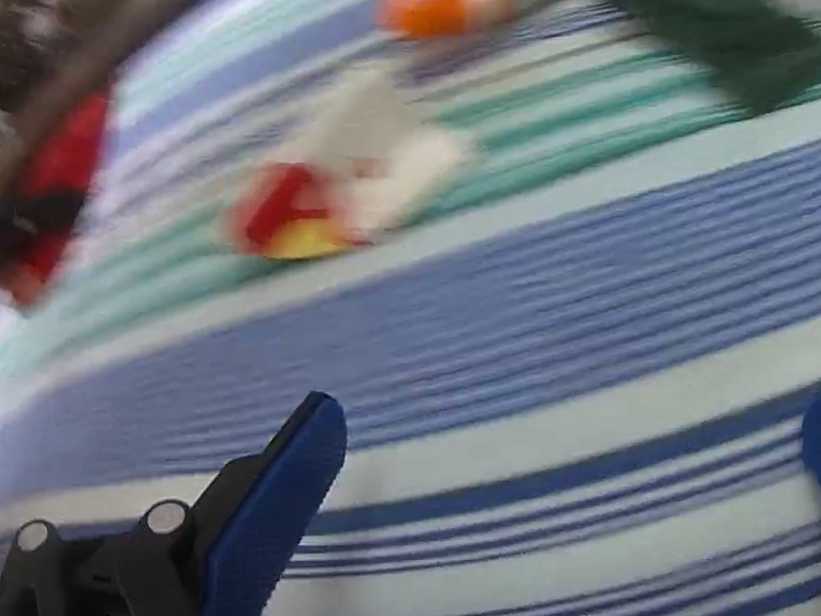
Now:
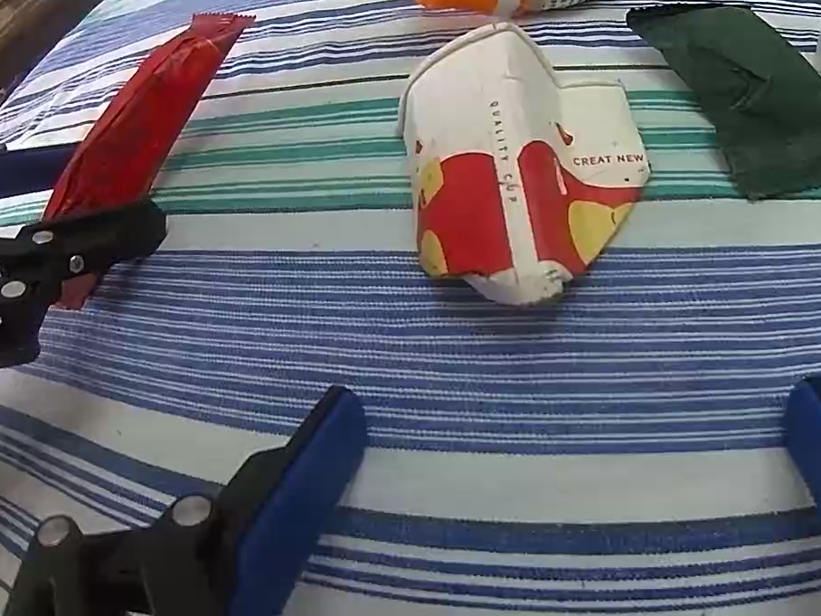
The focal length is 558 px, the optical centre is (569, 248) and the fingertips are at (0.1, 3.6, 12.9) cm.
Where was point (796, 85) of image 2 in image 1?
[753, 17]
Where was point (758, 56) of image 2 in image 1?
[715, 2]
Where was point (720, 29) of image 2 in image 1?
out of view
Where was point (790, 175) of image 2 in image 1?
[776, 89]
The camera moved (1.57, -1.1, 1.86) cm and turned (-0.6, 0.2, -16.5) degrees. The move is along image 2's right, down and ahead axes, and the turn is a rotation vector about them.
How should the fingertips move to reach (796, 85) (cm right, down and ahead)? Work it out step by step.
In image 1: (753, 17)
Lens distortion: too large to triangulate
Depth ≈ 15.3 cm
Right of the camera ≈ 6.8 cm
Down from the camera ≈ -4.9 cm
From the fingertips = (right, down, depth) - fingertips = (6.8, -4.9, 15.3) - (0.1, 3.6, 12.9) = (6.7, -8.5, 2.4) cm
Would the fingertips close on that exact spot? no
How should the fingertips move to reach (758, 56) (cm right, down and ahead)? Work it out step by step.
In image 1: (715, 2)
Lens distortion: too large to triangulate
Depth ≈ 15.9 cm
Right of the camera ≈ 5.9 cm
Down from the camera ≈ -6.0 cm
From the fingertips = (right, down, depth) - fingertips = (5.9, -6.0, 15.9) - (0.1, 3.6, 12.9) = (5.8, -9.6, 3.0) cm
Would the fingertips close on that exact spot? no
